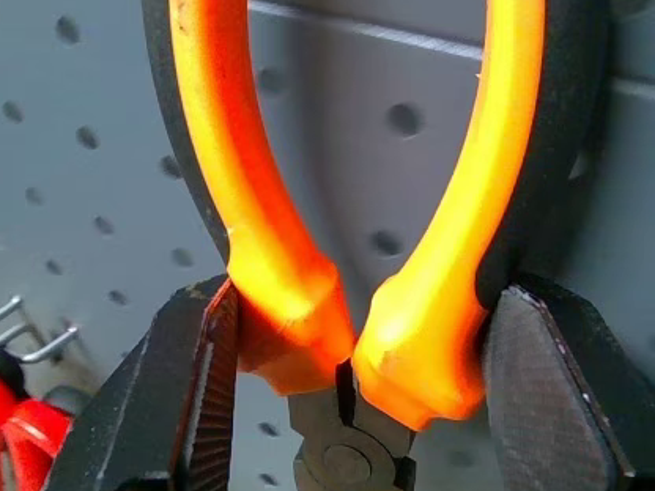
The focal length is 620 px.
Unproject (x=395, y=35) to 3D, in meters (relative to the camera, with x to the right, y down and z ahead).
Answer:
(0.010, -0.030, 0.090)

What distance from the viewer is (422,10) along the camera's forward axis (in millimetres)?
87

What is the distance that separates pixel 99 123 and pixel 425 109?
69 mm

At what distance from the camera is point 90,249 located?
0.504 ft

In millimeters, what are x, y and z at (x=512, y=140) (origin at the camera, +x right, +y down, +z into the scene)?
(22, -12, 75)

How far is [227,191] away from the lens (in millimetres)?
84

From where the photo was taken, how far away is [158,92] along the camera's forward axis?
81mm

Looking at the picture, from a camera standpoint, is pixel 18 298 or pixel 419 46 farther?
pixel 18 298

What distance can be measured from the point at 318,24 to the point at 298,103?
14mm

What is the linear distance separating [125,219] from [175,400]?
0.082 metres

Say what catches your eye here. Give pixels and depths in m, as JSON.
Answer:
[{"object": "pliers", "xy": [441, 285], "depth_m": 0.082}]

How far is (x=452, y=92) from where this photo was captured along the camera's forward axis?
3.57 inches

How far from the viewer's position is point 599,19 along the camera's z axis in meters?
0.071

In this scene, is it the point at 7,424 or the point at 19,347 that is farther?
the point at 19,347

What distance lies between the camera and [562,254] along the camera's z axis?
0.321ft

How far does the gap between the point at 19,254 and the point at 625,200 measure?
0.155 metres

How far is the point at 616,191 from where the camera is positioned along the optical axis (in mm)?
90

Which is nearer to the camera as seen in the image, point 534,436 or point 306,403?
point 534,436
